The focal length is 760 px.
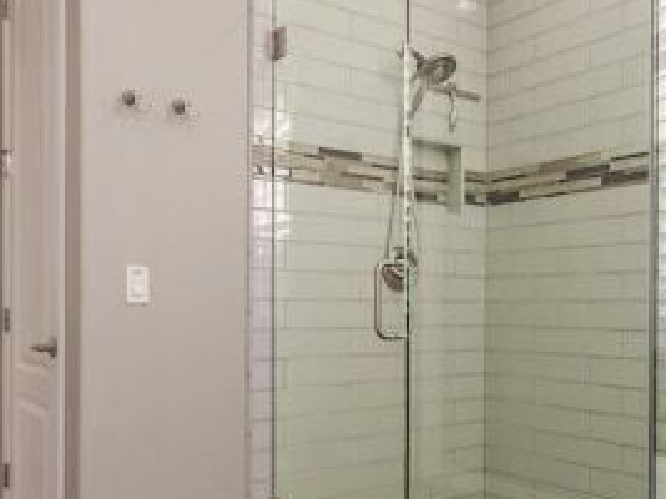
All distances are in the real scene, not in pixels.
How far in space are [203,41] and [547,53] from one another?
108 centimetres

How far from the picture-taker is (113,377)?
2.29 m

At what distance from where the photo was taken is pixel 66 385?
231 cm

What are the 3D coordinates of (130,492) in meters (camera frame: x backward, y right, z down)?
(-2.30, -0.60, 0.74)

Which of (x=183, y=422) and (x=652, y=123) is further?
(x=183, y=422)

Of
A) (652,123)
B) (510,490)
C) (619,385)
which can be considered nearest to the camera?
(652,123)

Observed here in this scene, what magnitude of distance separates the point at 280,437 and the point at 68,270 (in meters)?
0.86

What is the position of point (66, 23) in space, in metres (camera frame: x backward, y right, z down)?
(-2.43, -0.79, -0.66)

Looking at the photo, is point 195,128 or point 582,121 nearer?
point 582,121

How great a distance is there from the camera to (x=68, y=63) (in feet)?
7.85

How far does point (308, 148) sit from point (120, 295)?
2.56 ft

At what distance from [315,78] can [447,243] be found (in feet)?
2.38

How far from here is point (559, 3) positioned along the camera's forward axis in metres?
2.22

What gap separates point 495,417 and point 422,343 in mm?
346

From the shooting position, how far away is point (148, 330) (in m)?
2.36

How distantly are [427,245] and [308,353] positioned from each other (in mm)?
552

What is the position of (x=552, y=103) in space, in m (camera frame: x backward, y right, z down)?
(-2.21, 0.64, -0.42)

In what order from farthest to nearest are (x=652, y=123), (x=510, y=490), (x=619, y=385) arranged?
(x=510, y=490) > (x=619, y=385) > (x=652, y=123)

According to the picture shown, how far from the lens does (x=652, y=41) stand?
5.60 feet

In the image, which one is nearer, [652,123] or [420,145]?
[652,123]

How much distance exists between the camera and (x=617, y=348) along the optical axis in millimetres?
1919

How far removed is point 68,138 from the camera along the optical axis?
2379mm

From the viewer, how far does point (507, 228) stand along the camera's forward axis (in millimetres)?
2303
